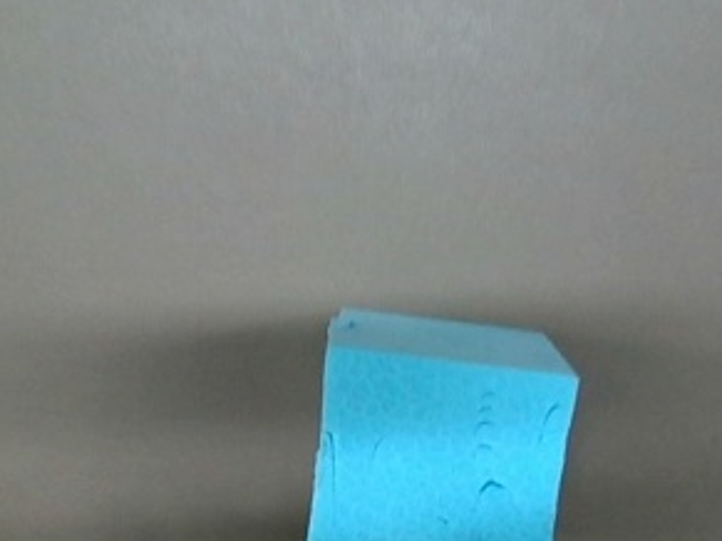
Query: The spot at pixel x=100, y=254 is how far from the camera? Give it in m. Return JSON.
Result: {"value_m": 0.28}
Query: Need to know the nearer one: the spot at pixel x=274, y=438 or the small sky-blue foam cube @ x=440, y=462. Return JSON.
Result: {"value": "small sky-blue foam cube @ x=440, y=462"}
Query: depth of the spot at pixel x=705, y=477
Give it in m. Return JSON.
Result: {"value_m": 0.28}
